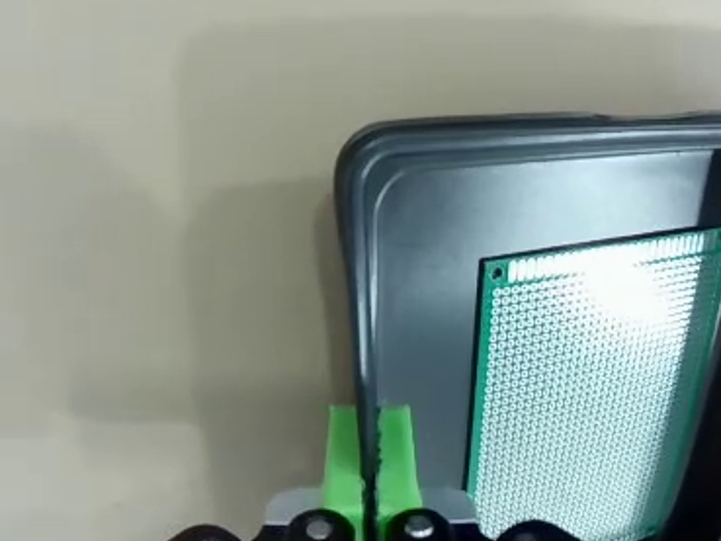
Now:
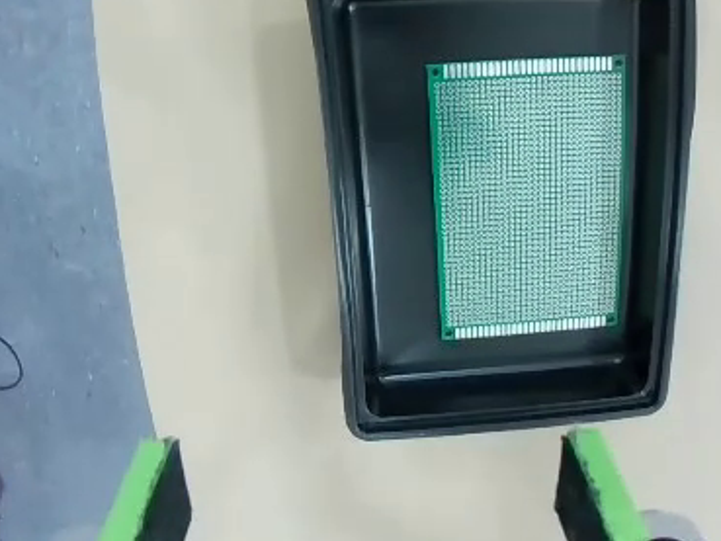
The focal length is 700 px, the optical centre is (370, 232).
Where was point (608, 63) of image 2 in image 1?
[710, 240]
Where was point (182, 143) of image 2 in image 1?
[50, 390]
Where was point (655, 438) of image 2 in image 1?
out of view
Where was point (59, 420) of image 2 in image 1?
out of view
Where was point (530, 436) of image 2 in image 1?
out of view
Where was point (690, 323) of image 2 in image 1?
hidden
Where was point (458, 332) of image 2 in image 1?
out of view
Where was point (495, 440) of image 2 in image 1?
out of view
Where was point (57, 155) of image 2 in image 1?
out of view
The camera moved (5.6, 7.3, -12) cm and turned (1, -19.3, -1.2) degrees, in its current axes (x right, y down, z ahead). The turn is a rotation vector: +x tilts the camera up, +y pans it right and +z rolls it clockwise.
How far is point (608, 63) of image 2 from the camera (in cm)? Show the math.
Same point in image 1: (710, 240)
Lens distortion: too large to triangulate
Depth ≈ 26.0 cm
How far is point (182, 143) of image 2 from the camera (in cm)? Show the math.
Same point in image 1: (50, 390)
Lens distortion: too large to triangulate
Depth ≈ 27.7 cm
